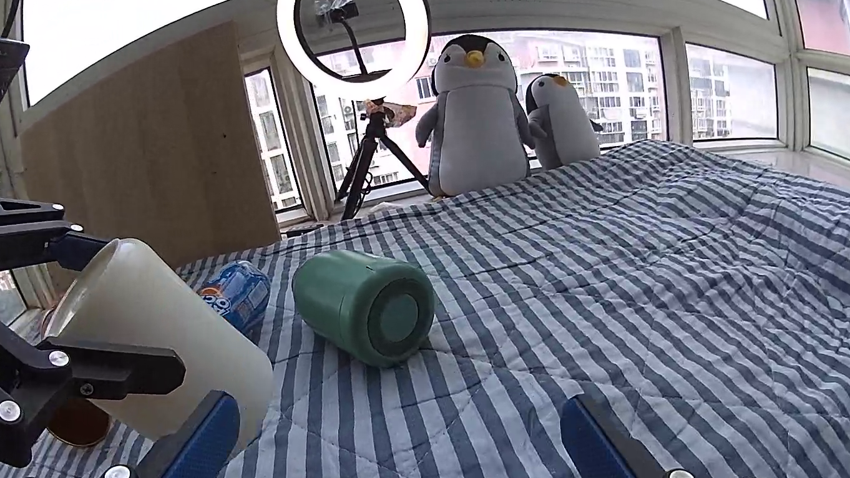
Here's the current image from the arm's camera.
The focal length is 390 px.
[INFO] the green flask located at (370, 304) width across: 68 mm
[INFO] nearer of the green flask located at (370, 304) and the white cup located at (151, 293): The white cup
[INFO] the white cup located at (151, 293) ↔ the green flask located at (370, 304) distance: 154 mm
